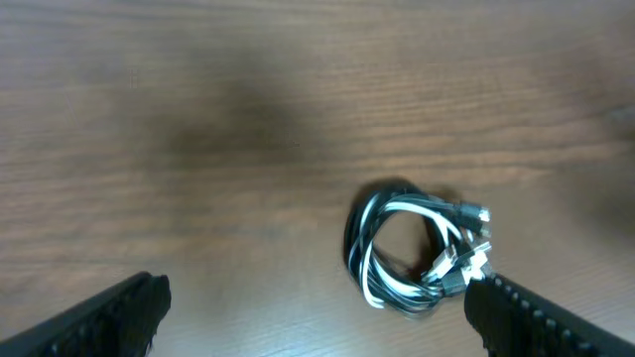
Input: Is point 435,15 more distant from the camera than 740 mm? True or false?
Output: False
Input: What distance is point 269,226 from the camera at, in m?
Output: 0.240
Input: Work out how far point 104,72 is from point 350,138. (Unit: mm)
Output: 196
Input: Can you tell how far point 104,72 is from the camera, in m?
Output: 0.240
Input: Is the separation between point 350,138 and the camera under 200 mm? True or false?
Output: False
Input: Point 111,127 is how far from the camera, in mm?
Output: 232
